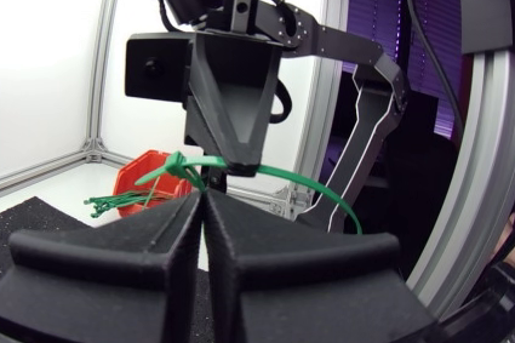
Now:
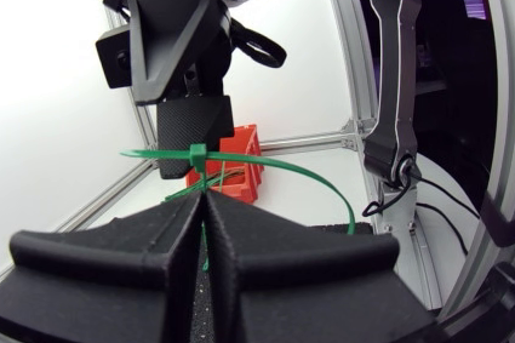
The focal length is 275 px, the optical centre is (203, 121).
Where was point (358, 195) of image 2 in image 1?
hidden
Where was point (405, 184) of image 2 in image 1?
hidden
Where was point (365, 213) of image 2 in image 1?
hidden
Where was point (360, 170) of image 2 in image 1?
hidden
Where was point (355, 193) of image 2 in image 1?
hidden
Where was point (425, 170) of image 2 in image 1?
hidden
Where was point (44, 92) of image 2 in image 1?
[15, 48]
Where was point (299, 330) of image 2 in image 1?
on the gripper
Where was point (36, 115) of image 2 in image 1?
out of view
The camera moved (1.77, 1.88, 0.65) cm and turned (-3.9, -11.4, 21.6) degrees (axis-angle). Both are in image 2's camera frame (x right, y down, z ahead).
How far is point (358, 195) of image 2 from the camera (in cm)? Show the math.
Same point in image 1: hidden, so can't triangulate
Estimated depth: about 49.3 cm
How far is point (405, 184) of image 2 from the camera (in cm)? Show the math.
Same point in image 1: hidden, so can't triangulate
Estimated depth: about 31.4 cm
